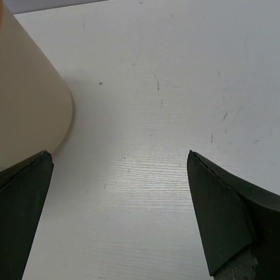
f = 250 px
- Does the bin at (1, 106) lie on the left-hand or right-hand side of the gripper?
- Left.
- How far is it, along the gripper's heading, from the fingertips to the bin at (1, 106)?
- 13 centimetres.
